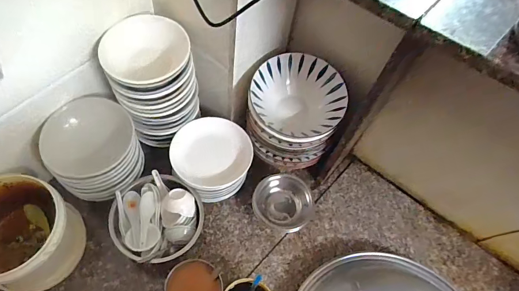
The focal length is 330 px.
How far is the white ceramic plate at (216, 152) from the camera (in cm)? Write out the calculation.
Opposite edges: (169, 152), (253, 152)
True size: about 18.4 cm
Apparent size = 253 - 169 = 84 px
Depth = focal length * true size / apparent size = 330 * 18.4 / 84 = 72.3 cm
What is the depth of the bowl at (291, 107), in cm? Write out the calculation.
Opposite edges: (247, 100), (348, 100)
True size: about 20.7 cm
Apparent size = 348 - 247 = 101 px
Depth = focal length * true size / apparent size = 330 * 20.7 / 101 = 67.6 cm
